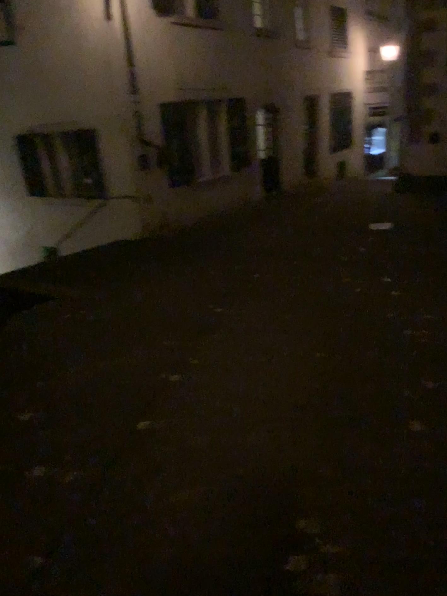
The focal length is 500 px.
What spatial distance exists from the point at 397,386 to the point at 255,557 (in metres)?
1.74

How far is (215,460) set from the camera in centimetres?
278

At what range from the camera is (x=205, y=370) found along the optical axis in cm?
410

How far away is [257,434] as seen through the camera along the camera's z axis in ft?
9.87

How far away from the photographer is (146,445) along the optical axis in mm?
3016

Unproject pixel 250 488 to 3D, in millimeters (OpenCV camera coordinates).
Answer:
(134, 940, 2488)

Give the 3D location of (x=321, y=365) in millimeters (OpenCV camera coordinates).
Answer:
(758, 522, 3885)

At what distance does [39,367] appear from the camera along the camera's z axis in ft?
14.2

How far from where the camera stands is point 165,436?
122 inches

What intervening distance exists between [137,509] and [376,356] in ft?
7.41

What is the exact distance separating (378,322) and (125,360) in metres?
2.33

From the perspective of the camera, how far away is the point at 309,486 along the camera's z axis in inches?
96.5

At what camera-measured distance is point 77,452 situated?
2983mm

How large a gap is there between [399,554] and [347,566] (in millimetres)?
212

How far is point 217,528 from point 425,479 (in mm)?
1005

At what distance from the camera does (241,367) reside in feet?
13.3

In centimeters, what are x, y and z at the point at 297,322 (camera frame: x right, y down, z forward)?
(73, 25, 494)

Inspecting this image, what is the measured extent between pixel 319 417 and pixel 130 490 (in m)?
1.22
